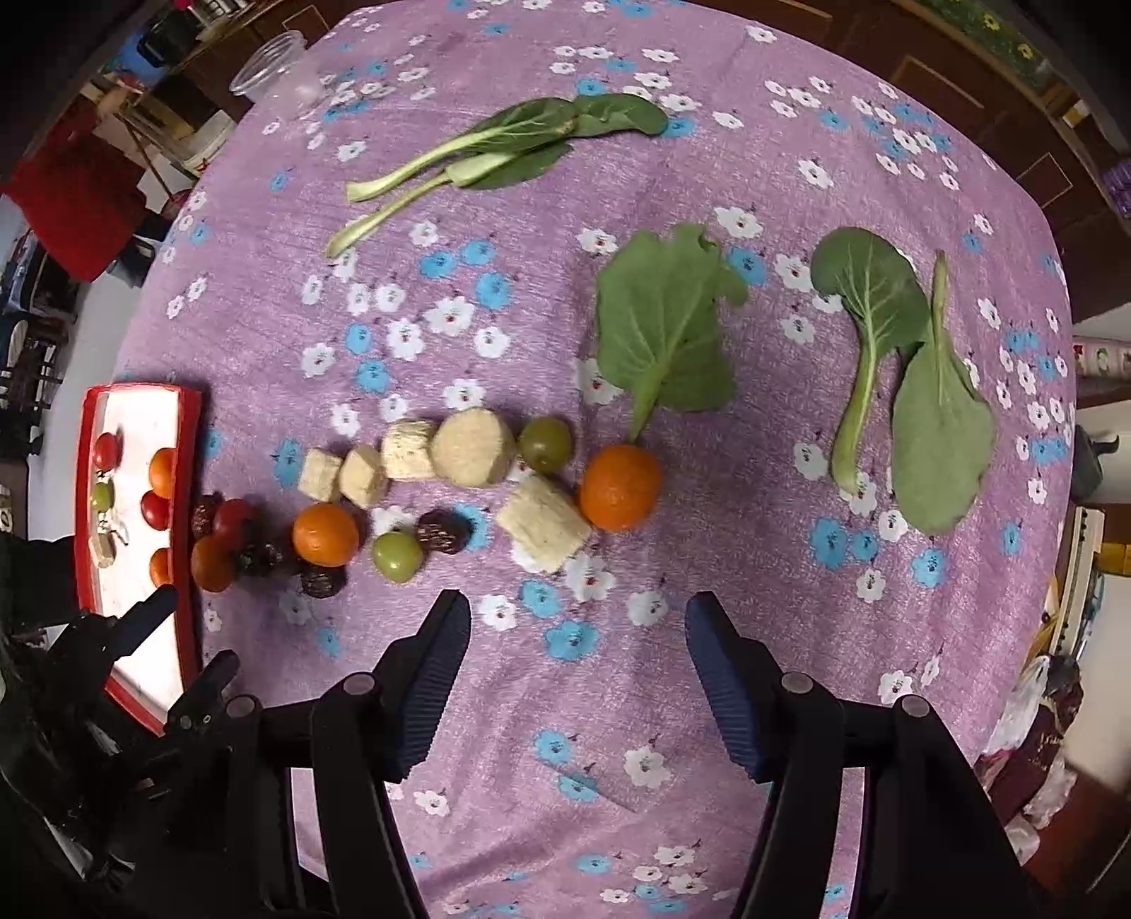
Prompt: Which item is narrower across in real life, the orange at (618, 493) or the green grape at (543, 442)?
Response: the green grape

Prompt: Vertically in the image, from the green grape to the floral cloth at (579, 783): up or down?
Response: down

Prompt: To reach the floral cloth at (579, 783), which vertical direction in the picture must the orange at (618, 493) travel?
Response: down

